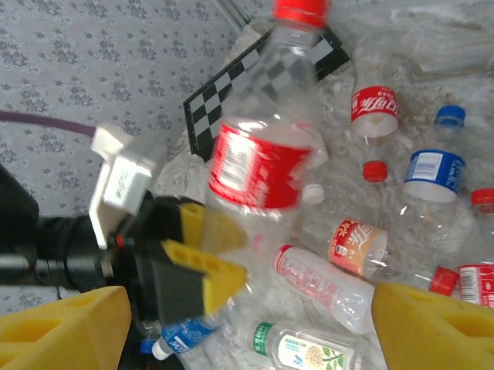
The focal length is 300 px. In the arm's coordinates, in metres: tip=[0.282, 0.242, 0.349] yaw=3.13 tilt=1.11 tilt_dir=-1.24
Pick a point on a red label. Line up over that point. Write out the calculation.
Red label: pixel (259, 166)
Spot straight below the gripper: (422, 347)
Error right in the image: about -0.022 m
Error up in the image: about 0.087 m
Image right, in the arm's axes = (cos(yaw), sin(yaw)) = (cos(3.13), sin(3.13)) = (-1.000, 0.012)
Image up, in the arm's axes = (-sin(yaw), cos(yaw)) = (-0.012, -1.000)
Move = error right * image right + error up * image up = -0.022 * (-1.000, 0.012) + 0.087 * (-0.012, -1.000) = (0.021, -0.087) m
Goal = tip + move = (0.282, 0.242) + (0.021, -0.087) = (0.303, 0.155) m
Distance to move = sqrt(0.021^2 + (-0.087)^2) = 0.089 m
Lined up before the move (within 0.02 m)? 0.089 >= 0.02, so no
